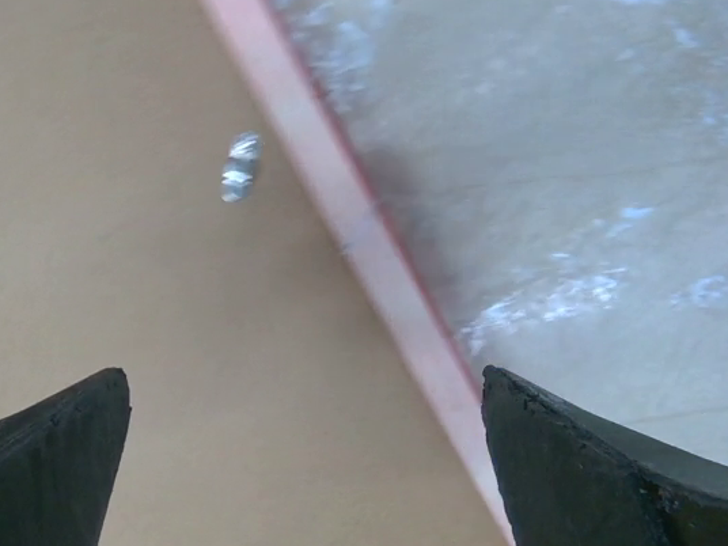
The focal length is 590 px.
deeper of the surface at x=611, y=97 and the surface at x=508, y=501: The surface at x=611, y=97.
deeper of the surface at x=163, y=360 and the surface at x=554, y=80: The surface at x=163, y=360.
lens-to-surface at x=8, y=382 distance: 23.9 centimetres.
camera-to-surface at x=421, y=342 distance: 22.3 centimetres.
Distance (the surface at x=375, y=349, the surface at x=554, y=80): 11.1 centimetres.
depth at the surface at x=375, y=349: 22.5 centimetres.
